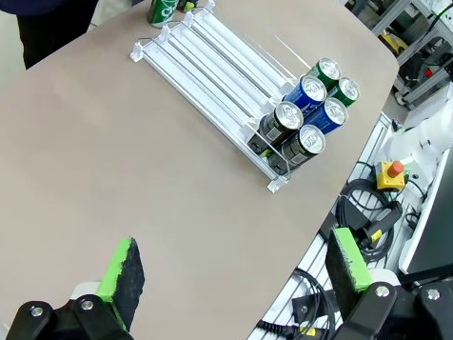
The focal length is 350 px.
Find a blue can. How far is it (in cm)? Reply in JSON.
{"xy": [329, 115], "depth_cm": 56.1}
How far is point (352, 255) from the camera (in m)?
0.112
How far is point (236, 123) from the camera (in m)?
0.654
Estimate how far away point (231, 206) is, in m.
0.591
